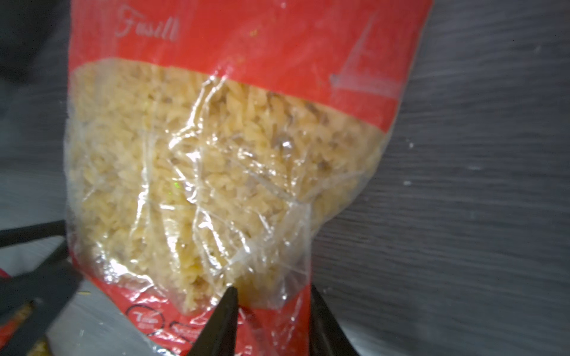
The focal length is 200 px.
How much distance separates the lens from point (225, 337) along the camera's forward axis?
2.77 inches

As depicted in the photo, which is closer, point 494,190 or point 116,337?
point 494,190

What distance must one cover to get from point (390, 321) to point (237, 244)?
0.073 metres

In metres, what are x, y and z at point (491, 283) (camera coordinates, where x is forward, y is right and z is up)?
(0.071, 0.077, -0.035)

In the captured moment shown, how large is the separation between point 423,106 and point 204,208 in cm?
9.2

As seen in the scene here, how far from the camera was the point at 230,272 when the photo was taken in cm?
8.4

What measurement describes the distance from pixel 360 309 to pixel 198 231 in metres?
0.079

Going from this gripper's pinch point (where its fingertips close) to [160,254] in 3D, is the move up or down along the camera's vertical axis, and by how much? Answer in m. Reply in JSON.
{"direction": "up", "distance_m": 0.019}

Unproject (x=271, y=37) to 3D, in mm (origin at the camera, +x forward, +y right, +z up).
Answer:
(60, -1, 40)

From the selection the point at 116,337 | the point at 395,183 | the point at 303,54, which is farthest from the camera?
the point at 116,337

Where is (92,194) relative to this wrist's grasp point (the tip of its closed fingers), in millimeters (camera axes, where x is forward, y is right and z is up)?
(2, -90, 44)

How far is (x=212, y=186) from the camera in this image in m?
0.078

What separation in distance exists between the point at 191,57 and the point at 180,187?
0.146 ft

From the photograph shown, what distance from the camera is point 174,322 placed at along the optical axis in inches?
3.93

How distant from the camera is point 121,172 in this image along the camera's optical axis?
3.44 inches

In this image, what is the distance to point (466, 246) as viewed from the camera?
0.073 m

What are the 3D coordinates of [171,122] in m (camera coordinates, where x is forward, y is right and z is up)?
(0.074, -0.038, 0.020)

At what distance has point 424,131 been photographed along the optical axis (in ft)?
0.248

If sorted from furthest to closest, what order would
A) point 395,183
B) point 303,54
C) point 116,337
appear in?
point 116,337, point 395,183, point 303,54

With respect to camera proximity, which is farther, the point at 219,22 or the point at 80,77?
the point at 80,77

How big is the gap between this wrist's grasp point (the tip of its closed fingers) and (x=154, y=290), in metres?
0.059

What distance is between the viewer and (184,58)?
0.068 m

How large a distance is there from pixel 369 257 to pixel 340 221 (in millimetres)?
19

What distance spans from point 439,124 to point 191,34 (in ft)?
0.303

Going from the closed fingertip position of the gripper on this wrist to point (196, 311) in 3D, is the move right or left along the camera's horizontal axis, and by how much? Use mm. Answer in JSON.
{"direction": "left", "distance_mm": 38}

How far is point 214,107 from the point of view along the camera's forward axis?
6.9 centimetres

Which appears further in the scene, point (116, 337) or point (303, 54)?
point (116, 337)
